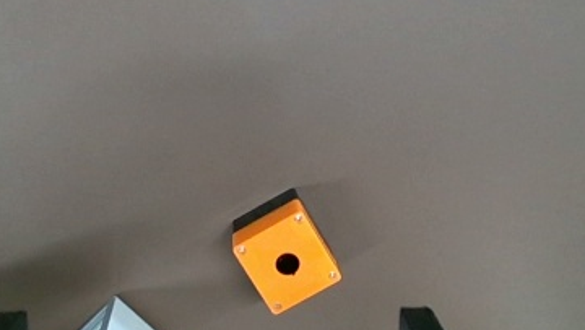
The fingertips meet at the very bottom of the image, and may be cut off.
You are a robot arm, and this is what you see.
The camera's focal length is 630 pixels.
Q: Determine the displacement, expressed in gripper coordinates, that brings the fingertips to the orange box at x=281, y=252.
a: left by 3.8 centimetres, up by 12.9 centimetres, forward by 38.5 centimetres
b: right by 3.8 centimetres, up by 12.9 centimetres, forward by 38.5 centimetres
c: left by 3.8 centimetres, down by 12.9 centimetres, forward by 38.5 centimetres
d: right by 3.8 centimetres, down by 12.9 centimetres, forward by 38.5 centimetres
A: d
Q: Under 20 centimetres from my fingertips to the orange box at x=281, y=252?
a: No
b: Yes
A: a
